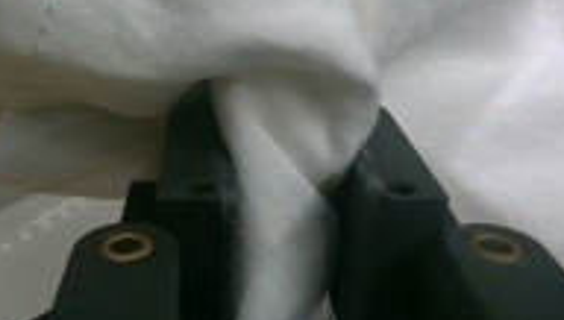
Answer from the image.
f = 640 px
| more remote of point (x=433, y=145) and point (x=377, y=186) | point (x=433, y=145) |
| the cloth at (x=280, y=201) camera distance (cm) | 9 |
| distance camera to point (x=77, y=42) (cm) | 8 |
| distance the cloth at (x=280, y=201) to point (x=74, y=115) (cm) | 4 |
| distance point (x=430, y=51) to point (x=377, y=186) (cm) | 5 |
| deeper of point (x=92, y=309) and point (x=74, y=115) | point (x=74, y=115) |
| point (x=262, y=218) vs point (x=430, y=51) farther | point (x=430, y=51) |
